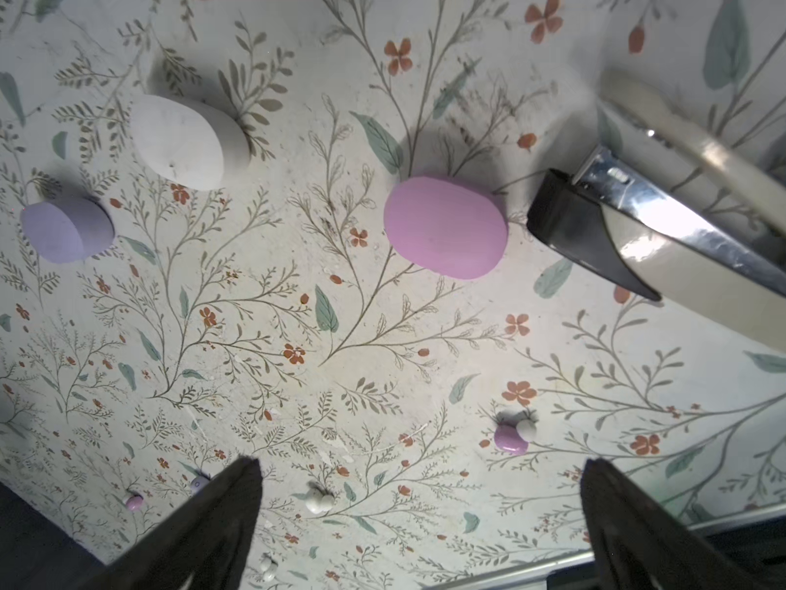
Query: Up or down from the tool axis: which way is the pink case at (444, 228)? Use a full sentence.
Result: In the gripper frame, the vertical direction toward the pink case at (444, 228) is up.
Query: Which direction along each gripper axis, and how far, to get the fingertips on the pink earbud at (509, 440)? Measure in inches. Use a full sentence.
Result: Using the gripper's own axes, the move from the fingertips to the pink earbud at (509, 440) is 2.1 inches to the right, 3.3 inches down and 3.4 inches forward.
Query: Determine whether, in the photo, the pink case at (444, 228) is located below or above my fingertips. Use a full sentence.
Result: The pink case at (444, 228) appears above the fingertips in the photo.
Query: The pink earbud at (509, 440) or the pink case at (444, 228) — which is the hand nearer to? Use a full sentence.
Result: From the fingertips, the nearer of the pink earbud at (509, 440) and the pink case is the pink case.
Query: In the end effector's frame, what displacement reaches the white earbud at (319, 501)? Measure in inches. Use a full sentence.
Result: Relative to the jaws and in their own frame, the white earbud at (319, 501) is 3.9 inches to the left, 8.4 inches down and 5.1 inches forward.
